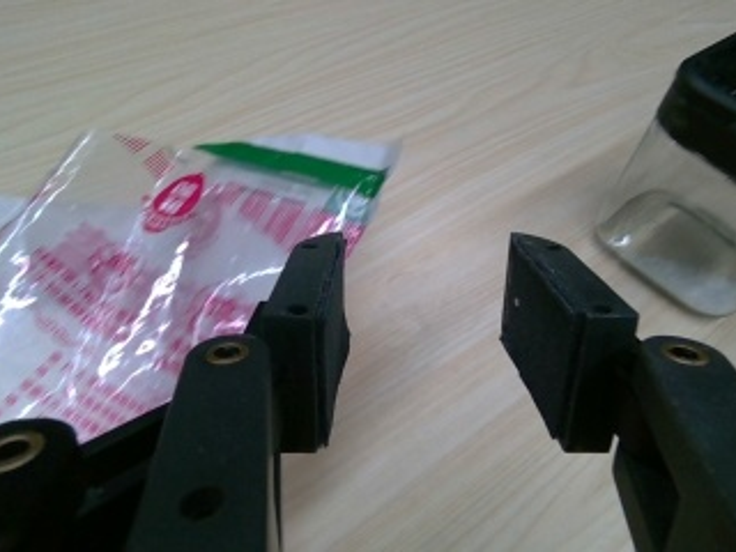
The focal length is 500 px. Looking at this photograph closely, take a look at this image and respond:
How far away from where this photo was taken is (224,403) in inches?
2.56

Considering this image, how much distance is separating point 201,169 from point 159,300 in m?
0.056

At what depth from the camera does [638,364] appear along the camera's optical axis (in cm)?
7.2

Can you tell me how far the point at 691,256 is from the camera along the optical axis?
8.21 inches

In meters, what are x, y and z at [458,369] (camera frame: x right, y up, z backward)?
(0.036, -0.037, -0.196)

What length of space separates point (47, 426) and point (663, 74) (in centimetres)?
40.5

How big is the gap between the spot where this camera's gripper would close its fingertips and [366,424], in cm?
8.9

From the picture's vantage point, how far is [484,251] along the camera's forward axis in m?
0.232

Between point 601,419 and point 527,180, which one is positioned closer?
point 601,419

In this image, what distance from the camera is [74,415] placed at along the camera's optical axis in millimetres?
152

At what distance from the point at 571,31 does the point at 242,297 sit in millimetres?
344

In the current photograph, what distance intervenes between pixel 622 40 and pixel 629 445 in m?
0.389

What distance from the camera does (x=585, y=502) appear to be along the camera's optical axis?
0.548 ft

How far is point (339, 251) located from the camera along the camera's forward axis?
0.104 meters

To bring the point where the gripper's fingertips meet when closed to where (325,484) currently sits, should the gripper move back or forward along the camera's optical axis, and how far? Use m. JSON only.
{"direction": "forward", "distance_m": 0.057}

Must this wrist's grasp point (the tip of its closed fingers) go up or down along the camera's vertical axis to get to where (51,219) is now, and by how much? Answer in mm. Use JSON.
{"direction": "up", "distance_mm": 20}

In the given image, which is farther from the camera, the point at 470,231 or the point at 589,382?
the point at 470,231

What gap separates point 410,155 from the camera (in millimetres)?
273

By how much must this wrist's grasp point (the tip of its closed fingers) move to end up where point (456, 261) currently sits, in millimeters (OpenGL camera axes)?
(25, 9, -117)

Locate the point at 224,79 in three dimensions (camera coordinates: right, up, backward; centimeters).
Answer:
(-8.7, 11.9, -30.7)

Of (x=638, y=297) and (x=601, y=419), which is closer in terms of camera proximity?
(x=601, y=419)

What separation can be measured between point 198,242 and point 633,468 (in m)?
0.149

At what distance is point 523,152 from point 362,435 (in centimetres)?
18.5

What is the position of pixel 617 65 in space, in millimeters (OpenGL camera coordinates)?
(177, 149, -344)

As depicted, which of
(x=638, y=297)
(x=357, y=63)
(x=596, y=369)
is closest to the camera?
(x=596, y=369)

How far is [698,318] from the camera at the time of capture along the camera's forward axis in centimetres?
21.5

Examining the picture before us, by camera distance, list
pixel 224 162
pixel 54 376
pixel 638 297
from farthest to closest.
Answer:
pixel 638 297 > pixel 224 162 > pixel 54 376
